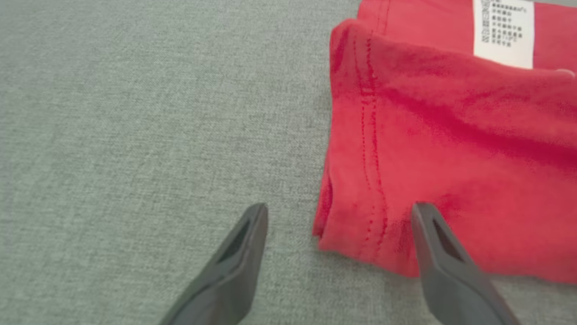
The camera is separated from the spot at pixel x=155, y=226 by 0.130 meters.
Between the spot at pixel x=469, y=149 and the spot at pixel x=183, y=31, the one lying at greater depth is the spot at pixel x=183, y=31.
Judging by eye, the spot at pixel x=357, y=97 is 0.161 meters from the camera.
The spot at pixel x=249, y=113 lies at roughly 0.165 meters from the camera.
The estimated depth of the spot at pixel x=274, y=227 from the camera is 0.127 meters.
Taking depth into account, the spot at pixel x=249, y=113 and the spot at pixel x=183, y=31 are 0.085 meters apart.
The z-distance from the camera to the spot at pixel x=200, y=40 is 0.210 meters.
